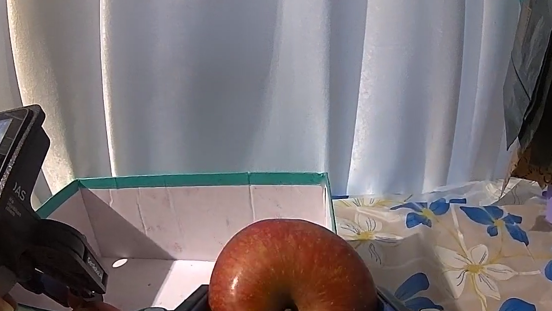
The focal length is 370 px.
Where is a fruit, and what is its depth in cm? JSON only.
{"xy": [292, 297], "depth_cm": 11.1}
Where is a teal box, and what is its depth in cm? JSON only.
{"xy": [157, 231], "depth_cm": 40.6}
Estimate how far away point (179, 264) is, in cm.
41.3
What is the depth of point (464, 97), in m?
0.470
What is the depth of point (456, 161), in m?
0.521
